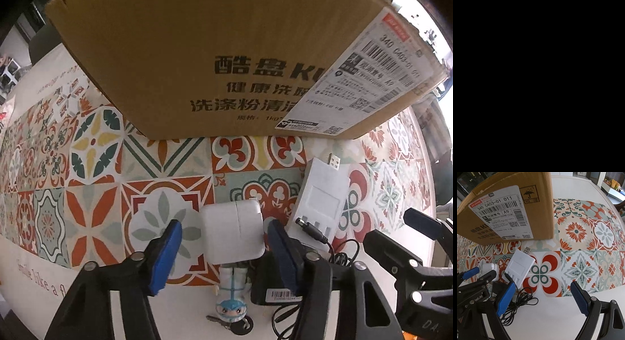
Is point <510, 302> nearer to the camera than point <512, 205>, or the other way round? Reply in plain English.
Point <512, 205> is in front.
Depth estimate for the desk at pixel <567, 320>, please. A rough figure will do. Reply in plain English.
Around 129 millimeters.
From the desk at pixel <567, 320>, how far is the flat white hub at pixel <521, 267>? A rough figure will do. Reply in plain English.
Close to 162 millimeters.
